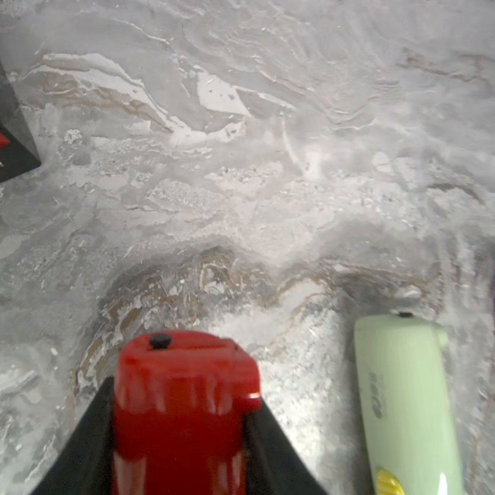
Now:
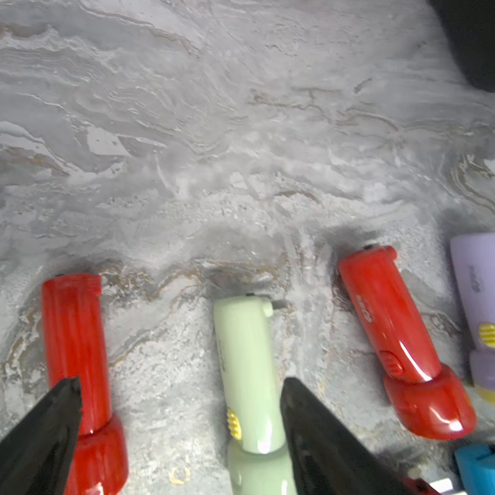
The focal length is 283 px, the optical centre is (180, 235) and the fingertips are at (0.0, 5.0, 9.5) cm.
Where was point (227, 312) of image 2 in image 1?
[389, 338]
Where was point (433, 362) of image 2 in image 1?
out of view
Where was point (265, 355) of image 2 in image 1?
[442, 401]
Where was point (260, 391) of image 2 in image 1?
[434, 449]
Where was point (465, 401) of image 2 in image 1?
out of view
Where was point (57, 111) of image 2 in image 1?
[162, 48]
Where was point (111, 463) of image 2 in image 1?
out of view
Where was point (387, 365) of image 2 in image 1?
out of view
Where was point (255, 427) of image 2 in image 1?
out of view
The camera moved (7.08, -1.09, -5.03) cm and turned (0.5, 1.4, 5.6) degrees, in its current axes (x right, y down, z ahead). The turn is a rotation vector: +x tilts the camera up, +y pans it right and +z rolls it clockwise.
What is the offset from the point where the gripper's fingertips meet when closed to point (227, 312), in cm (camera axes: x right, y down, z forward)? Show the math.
In image 1: (389, 338)
Lens distortion: small
Corrected for the turn = (389, 338) rotated by (-0.5, -1.4, -5.6) degrees = (388, 319)
Disparity in x = 388 - 227 = 161 px
Pixels from centre = 388 - 180 = 208 px
Depth = (focal length × move right - pixels from centre × move ahead) / disparity = (283 × 7.08 - 208 × (-5.03)) / 161 = (2003.64 - (-1046.24)) / 161 = 3049.88 / 161 = 18.9 cm
Right of the camera ≈ 3.1 cm
Down from the camera ≈ 4.9 cm
Offset = (right, down, depth) - fingertips = (3.1, 4.9, 18.9) - (0.0, 5.0, 9.5) = (3.1, -0.1, 9.4) cm
Is that point where the fingertips would close? no
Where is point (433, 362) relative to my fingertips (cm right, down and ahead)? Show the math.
In image 1: out of view, so can't triangulate
Depth ≈ 19.8 cm
Right of the camera ≈ 17.7 cm
Down from the camera ≈ 8.4 cm
Offset = (right, down, depth) - fingertips = (17.7, 8.4, 19.8) - (0.0, 5.0, 9.5) = (17.7, 3.4, 10.3) cm
Is that point where the fingertips would close? no
